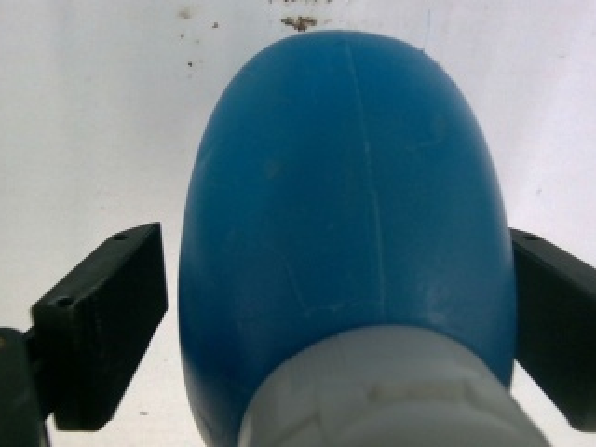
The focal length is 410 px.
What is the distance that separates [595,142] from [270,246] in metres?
0.231

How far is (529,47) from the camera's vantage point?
0.205 m

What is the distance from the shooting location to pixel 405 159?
0.244 feet

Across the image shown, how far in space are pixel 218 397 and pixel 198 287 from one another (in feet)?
0.062

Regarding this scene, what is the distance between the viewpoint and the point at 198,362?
7.1 cm

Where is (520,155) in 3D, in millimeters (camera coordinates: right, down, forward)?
(120, -37, 223)

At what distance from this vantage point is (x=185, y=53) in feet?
0.630

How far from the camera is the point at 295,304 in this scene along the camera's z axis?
2.55 inches

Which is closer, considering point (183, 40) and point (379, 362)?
point (379, 362)

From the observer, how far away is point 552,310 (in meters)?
0.082

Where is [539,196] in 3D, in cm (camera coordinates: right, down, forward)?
(13.5, -1.5, 23.1)

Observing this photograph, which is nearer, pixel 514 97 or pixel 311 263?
pixel 311 263

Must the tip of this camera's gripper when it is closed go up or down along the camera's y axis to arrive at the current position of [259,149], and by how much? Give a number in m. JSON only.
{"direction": "up", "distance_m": 0.020}

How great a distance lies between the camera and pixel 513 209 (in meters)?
0.232

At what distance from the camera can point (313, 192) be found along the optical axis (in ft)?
0.231

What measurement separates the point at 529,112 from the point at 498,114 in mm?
17

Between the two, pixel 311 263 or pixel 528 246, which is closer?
pixel 311 263

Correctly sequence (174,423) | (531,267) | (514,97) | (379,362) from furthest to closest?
(174,423) → (514,97) → (531,267) → (379,362)

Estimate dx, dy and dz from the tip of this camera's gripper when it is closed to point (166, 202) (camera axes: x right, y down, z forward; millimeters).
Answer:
(-74, -18, 102)

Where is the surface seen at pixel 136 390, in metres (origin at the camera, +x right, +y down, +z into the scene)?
(-0.102, 0.105, 0.250)

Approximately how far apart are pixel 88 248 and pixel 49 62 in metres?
0.096

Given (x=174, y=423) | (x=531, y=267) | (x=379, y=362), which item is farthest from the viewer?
(x=174, y=423)

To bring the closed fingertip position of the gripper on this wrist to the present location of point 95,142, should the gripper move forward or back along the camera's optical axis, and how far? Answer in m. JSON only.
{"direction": "forward", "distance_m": 0.089}

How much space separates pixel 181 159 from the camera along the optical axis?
208 millimetres

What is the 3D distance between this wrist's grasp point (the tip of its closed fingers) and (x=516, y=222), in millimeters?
172
